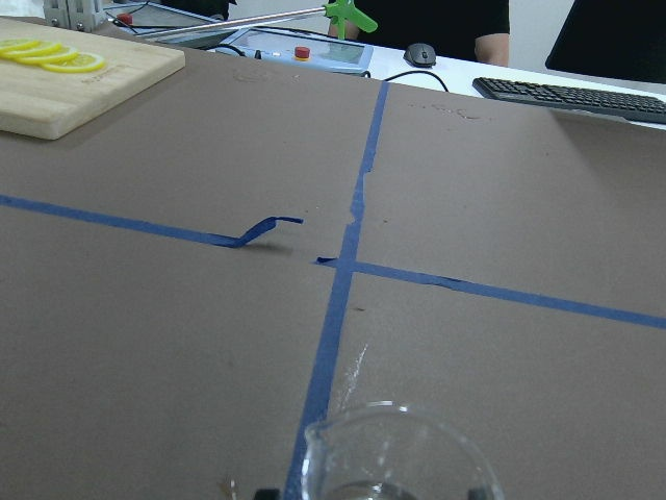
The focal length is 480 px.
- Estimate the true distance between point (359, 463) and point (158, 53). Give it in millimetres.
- It comes to 498 millimetres.
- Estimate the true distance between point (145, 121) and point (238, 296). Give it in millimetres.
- It comes to 244 millimetres.
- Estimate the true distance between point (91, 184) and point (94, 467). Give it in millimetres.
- It comes to 211 millimetres.
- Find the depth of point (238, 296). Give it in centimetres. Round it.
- Around 25 centimetres.
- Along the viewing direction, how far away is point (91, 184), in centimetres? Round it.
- It's 32 centimetres away.
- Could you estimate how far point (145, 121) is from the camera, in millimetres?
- Somewhere near 420 millimetres.
